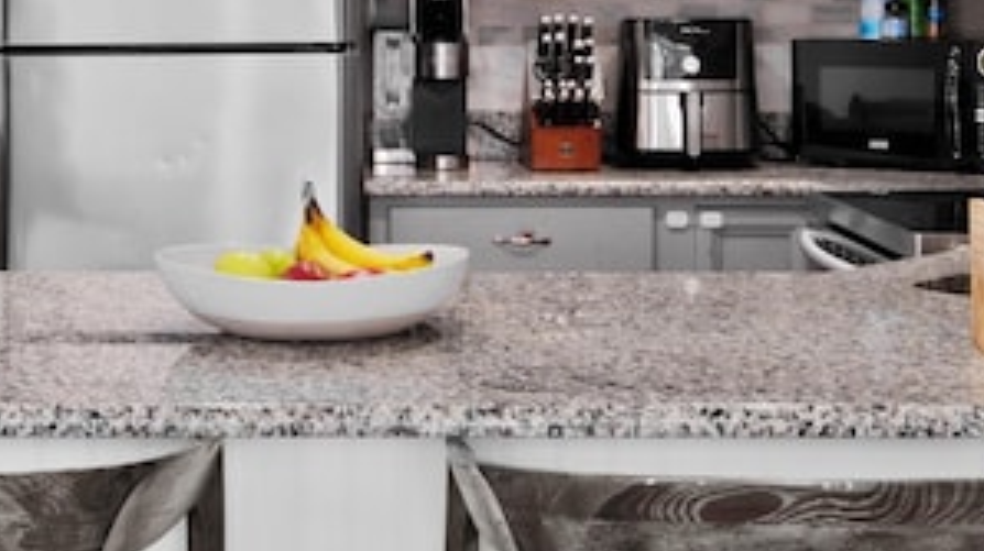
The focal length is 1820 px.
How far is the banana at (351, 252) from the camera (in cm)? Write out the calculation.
Endpoints: (301, 189), (430, 265)
Real size ≈ 16.3 cm
Size in pixels = √((430 − 301)² + (265 − 189)²) = 150 px
Depth = focal length × real size ÷ size in pixels = 1820 × 16.3 ÷ 150 = 197.8 cm
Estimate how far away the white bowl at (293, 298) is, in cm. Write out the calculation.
Endpoints: (161, 284), (466, 282)
Real size ≈ 30.5 cm
Size in pixels = √((466 − 161)² + (284 − 282)²) = 305 px
Depth = focal length × real size ÷ size in pixels = 1820 × 30.5 ÷ 305 = 182.0 cm
